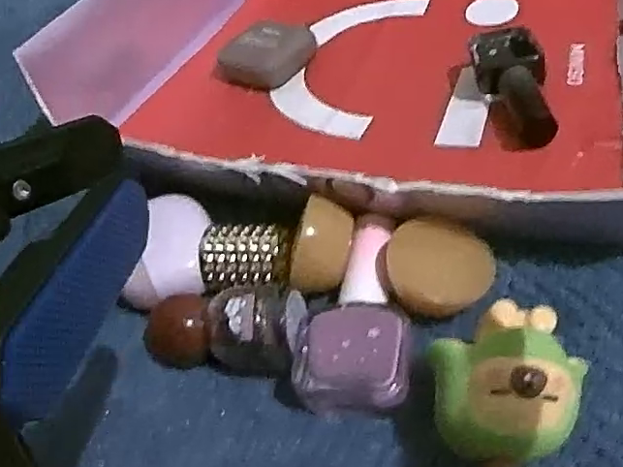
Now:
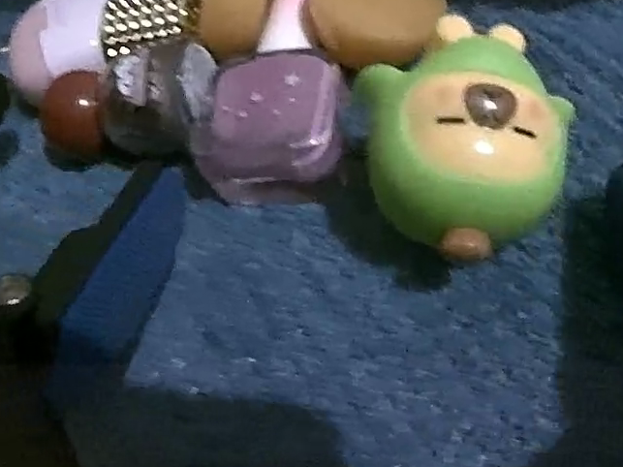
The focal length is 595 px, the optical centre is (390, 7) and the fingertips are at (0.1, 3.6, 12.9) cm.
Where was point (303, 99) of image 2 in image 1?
[383, 351]
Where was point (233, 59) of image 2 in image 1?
[320, 300]
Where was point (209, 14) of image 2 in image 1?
[300, 261]
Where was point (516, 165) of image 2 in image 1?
[542, 420]
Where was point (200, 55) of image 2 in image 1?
[296, 302]
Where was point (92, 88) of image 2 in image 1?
[197, 312]
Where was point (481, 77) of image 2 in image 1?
[523, 360]
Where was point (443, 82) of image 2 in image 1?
[495, 364]
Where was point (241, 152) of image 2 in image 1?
[331, 385]
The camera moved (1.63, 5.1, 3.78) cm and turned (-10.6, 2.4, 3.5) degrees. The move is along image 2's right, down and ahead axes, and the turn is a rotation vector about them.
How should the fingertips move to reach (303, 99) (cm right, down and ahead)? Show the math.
In image 1: (383, 351)
Lens distortion: too large to triangulate
Depth ≈ 13.7 cm
Right of the camera = (x − centre x) × depth ÷ focal length = (303 − 390) × 13.7 ÷ 595 = -2.0 cm
Down from the camera = (y − centre y) × depth ÷ focal length = (99 − 7) × 13.7 ÷ 595 = 2.1 cm
From the fingertips = (right, down, depth) − fingertips = (-2.0, 2.1, 13.7) − (0.1, 3.6, 12.9) = (-2.1, -1.5, 0.8) cm
Between the fingers? maybe
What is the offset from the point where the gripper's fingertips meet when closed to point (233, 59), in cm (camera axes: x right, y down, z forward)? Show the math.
In image 1: (320, 300)
Lens distortion: too large to triangulate
Depth ≈ 15.2 cm
Right of the camera = (x − centre x) × depth ÷ focal length = (233 − 390) × 15.2 ÷ 595 = -4.0 cm
Down from the camera = (y − centre y) × depth ÷ focal length = (59 − 7) × 15.2 ÷ 595 = 1.3 cm
From the fingertips = (right, down, depth) − fingertips = (-4.0, 1.3, 15.2) − (0.1, 3.6, 12.9) = (-4.1, -2.3, 2.3) cm
Between the fingers? no
